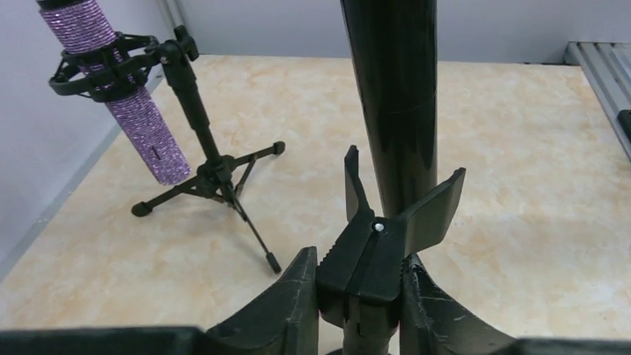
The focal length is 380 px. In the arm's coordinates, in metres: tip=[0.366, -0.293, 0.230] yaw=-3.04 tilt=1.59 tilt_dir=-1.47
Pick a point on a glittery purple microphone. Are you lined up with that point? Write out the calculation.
Glittery purple microphone: at (78, 24)
Spot straight below the gripper: (359, 261)
Error right in the image ~ -0.223 m
Error up in the image ~ 0.227 m
Image right, in the arm's axes = (cos(yaw), sin(yaw)) = (cos(-3.04), sin(-3.04)) = (-0.995, -0.101)
Image up, in the arm's axes = (-sin(yaw), cos(yaw)) = (0.101, -0.995)
Move = error right * image right + error up * image up = -0.223 * (-0.995, -0.101) + 0.227 * (0.101, -0.995) = (0.245, -0.203) m
Goal = tip + move = (0.366, -0.293) + (0.245, -0.203) = (0.611, -0.496) m
Distance to move = sqrt(0.245**2 + (-0.203)**2) = 0.318 m
Lined up (within 0.02 m)? 0.318 >= 0.02, so no
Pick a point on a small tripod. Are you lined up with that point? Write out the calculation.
Small tripod: at (211, 185)
Spot straight below the gripper: (359, 261)
Error right in the image ~ -0.163 m
Error up in the image ~ 0.196 m
Image right, in the arm's axes = (cos(yaw), sin(yaw)) = (cos(-3.04), sin(-3.04)) = (-0.995, -0.101)
Image up, in the arm's axes = (-sin(yaw), cos(yaw)) = (0.101, -0.995)
Move = error right * image right + error up * image up = -0.163 * (-0.995, -0.101) + 0.196 * (0.101, -0.995) = (0.182, -0.179) m
Goal = tip + move = (0.366, -0.293) + (0.182, -0.179) = (0.548, -0.472) m
Distance to move = sqrt(0.182**2 + (-0.179)**2) = 0.255 m
Lined up (within 0.02 m)? 0.255 >= 0.02, so no
